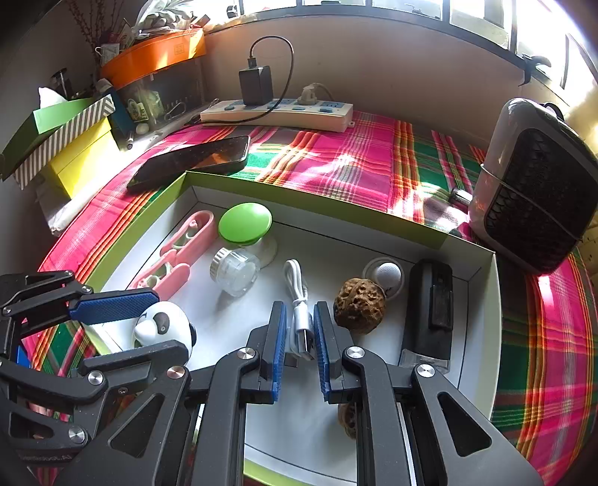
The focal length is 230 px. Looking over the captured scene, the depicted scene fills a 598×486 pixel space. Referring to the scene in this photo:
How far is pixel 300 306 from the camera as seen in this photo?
0.12m

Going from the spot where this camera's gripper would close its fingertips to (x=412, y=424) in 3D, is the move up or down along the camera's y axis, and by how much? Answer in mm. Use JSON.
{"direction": "down", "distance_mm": 22}

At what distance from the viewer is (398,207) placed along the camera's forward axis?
0.18 meters

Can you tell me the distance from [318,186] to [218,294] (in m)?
0.13

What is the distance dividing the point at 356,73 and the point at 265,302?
1.397 feet

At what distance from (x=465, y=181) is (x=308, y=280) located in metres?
0.23

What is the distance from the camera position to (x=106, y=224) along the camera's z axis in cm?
19.9

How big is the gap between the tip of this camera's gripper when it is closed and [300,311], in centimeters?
1.4

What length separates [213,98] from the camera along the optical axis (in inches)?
18.65

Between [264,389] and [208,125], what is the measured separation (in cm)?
41.2

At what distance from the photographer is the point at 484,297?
0.10 m

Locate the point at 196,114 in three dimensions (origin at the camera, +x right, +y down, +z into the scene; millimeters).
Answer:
(-209, -282, 384)

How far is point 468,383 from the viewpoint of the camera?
8.4cm

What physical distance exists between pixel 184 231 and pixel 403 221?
149 mm

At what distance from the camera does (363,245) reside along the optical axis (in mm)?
152

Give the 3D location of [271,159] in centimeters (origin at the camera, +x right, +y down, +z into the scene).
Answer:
(-2.8, -10.1, 23.8)

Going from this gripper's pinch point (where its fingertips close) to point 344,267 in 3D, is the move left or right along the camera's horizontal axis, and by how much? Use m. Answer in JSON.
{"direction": "right", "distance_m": 0.030}

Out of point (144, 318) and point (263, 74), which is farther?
point (263, 74)

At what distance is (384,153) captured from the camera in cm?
24.8

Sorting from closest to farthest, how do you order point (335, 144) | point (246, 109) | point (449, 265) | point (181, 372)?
point (181, 372) → point (449, 265) → point (335, 144) → point (246, 109)

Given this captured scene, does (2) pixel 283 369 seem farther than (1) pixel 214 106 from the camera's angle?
No

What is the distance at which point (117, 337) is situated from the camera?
11.8 cm

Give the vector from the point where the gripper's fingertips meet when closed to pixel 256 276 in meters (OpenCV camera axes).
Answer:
(-0.027, -0.020, 0.016)

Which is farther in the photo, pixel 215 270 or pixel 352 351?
pixel 215 270

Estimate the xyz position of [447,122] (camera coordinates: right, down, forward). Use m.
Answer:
(0.276, -0.236, 0.307)

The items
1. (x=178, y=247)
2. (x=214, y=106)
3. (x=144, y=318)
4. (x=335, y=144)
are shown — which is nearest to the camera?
(x=144, y=318)

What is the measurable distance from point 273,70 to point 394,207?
1.367 ft
